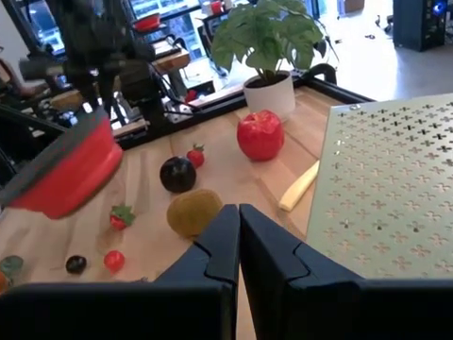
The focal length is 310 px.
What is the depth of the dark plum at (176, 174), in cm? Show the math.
Actual span ≈ 5.6 cm
Edge pixels: (159, 174), (195, 174)
Span in the image = 195 − 159 = 36 px
Depth = focal length × actual span / span in the image = 310 × 5.6 / 36 = 48.2 cm
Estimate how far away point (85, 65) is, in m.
0.42
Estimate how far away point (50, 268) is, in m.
0.42
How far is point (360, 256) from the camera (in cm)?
14.5
